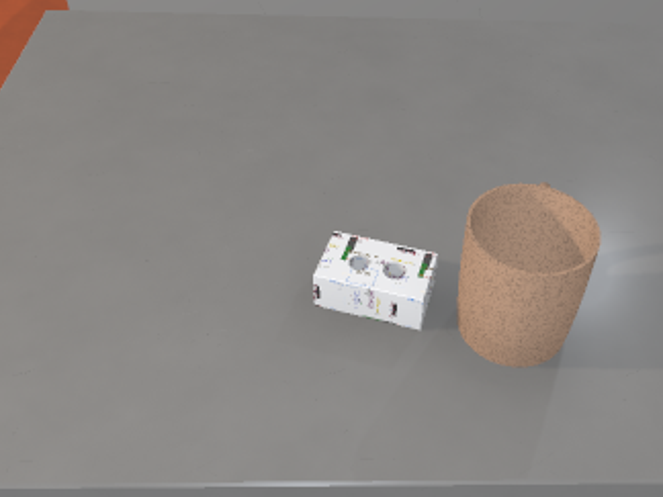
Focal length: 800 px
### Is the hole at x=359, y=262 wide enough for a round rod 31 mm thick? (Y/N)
N.

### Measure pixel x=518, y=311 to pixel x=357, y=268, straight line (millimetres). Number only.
134

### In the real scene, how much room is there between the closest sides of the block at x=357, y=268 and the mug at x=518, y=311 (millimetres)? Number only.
20

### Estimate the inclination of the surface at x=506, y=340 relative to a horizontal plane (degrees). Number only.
87

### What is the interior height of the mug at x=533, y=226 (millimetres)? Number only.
92

